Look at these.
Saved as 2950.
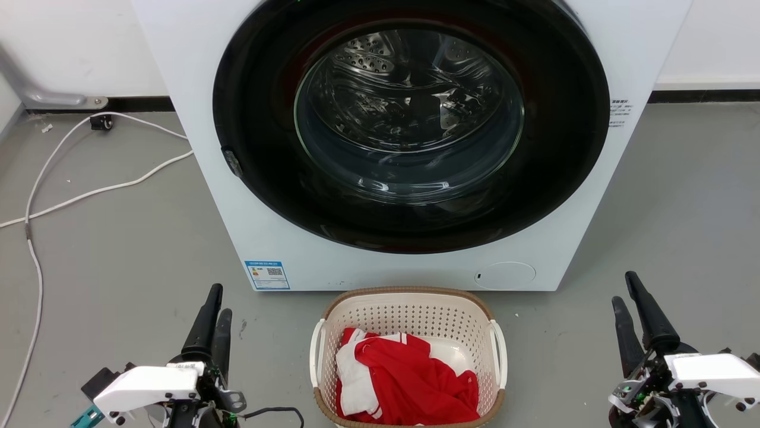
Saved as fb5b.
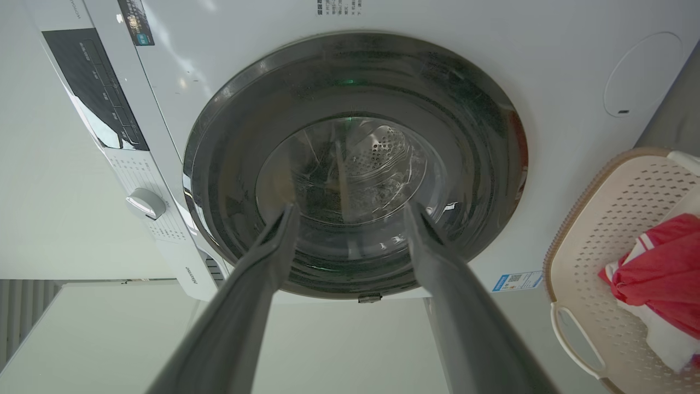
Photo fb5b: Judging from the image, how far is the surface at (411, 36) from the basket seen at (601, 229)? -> 427 millimetres.
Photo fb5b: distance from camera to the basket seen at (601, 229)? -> 420 millimetres.
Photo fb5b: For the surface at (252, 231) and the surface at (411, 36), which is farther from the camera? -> The surface at (252, 231).
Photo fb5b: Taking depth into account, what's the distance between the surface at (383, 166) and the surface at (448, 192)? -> 115 millimetres.
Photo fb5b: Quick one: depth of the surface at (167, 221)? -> 474 millimetres.
